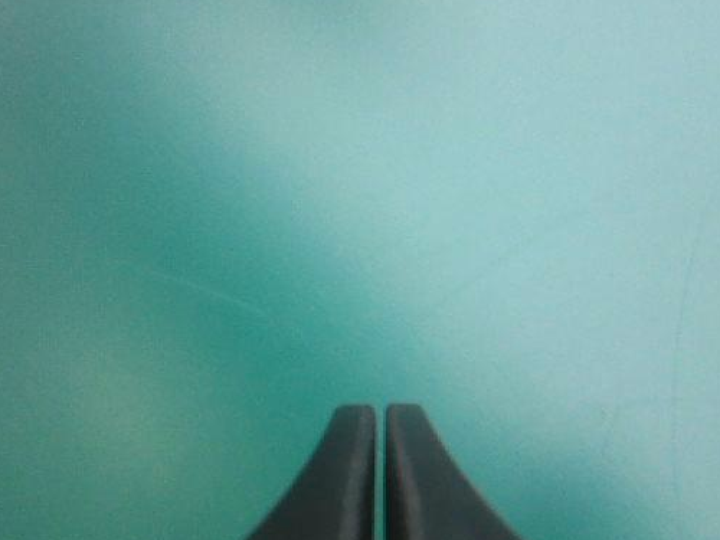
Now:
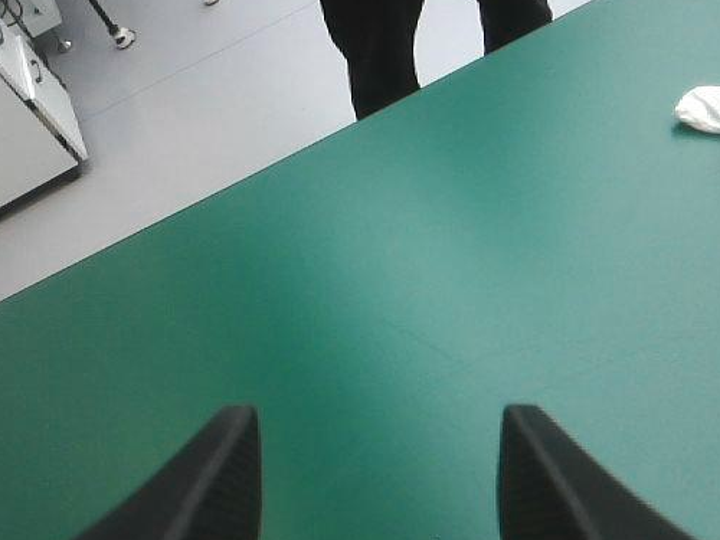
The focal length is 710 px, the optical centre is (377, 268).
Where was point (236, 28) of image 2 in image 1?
out of view
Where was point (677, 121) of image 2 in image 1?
out of view
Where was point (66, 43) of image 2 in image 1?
out of view
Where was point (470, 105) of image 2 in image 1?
out of view
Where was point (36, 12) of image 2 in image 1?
out of view
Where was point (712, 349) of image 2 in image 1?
[603, 240]
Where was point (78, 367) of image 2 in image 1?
out of view
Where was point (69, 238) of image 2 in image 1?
out of view
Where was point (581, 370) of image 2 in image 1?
[441, 305]
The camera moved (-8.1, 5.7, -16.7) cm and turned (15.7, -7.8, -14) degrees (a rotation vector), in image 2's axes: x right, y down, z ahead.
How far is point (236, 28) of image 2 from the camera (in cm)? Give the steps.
Same point in image 1: out of view, so can't triangulate
Depth ≈ 237.9 cm
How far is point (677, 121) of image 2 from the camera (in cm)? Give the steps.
Same point in image 1: out of view, so can't triangulate
Depth ≈ 61.5 cm
